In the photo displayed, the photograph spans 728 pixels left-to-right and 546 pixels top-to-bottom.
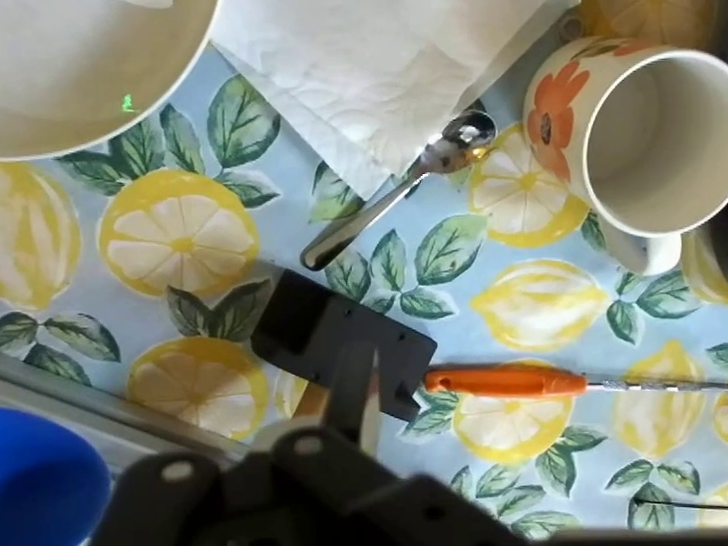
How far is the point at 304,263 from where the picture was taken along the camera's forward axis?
1.380ft

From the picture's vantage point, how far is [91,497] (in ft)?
1.231

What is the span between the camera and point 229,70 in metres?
0.381

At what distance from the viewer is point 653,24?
15.09 inches

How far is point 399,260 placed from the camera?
1.397ft

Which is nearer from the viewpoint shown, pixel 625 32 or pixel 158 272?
pixel 625 32

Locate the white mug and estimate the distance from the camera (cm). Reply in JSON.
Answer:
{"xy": [648, 138], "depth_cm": 39.4}

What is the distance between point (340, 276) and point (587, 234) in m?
0.149

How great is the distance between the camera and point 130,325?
42.8cm

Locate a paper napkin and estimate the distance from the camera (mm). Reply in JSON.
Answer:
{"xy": [397, 13], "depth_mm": 367}

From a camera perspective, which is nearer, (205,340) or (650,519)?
(205,340)

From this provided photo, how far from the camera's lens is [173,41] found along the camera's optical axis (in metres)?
0.355

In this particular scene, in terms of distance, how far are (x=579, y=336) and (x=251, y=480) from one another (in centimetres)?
37.2

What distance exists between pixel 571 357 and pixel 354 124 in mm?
203

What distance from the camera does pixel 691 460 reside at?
49.7 cm

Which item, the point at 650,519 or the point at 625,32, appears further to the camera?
the point at 650,519

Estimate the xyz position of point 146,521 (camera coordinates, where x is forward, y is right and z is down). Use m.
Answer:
(0.099, -0.028, 0.032)

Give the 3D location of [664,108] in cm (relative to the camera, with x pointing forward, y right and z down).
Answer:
(38.0, 16.1, -8.8)

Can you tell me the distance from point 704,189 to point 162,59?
0.264 meters

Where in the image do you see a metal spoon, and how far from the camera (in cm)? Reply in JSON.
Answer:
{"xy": [397, 192], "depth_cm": 40.5}
